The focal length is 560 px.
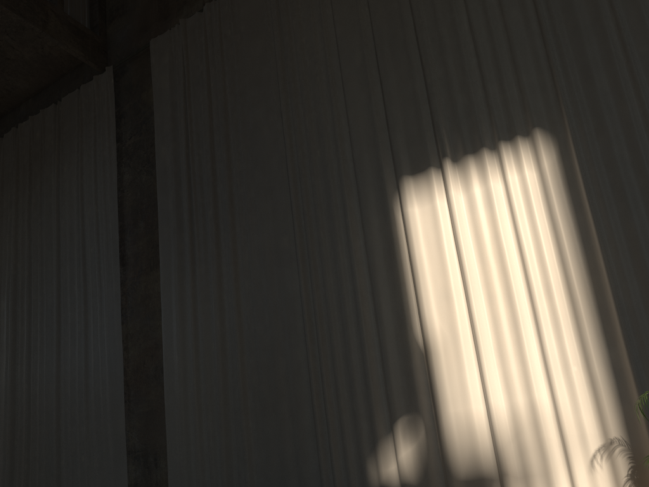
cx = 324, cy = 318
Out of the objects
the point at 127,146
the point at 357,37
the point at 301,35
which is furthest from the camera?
the point at 127,146

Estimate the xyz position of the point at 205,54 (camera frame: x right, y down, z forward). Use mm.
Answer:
(-1923, -4270, 9012)

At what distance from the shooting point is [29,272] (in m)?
10.6

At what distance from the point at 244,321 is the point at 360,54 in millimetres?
3964

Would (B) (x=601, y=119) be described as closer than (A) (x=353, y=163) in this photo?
Yes

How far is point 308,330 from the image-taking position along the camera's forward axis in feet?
23.6

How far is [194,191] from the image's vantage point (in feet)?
28.5

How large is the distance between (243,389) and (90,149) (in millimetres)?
5818

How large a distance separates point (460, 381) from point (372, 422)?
1.14 meters

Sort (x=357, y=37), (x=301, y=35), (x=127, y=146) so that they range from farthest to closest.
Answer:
(x=127, y=146), (x=301, y=35), (x=357, y=37)

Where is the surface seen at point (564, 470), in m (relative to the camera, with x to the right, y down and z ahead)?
(2.39, 1.51, 5.54)

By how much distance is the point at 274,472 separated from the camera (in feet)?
23.5

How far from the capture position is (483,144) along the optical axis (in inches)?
252

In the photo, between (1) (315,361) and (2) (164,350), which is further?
(2) (164,350)

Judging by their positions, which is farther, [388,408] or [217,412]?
[217,412]

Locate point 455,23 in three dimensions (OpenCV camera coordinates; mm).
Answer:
(1602, -3618, 6818)

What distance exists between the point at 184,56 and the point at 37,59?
3.71 metres

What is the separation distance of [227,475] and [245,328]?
2009 millimetres

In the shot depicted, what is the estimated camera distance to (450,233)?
6.51 m

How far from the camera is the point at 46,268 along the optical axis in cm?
1034

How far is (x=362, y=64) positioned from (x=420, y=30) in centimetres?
86

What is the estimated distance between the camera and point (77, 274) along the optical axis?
388 inches

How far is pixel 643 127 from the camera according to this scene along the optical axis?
18.4 feet
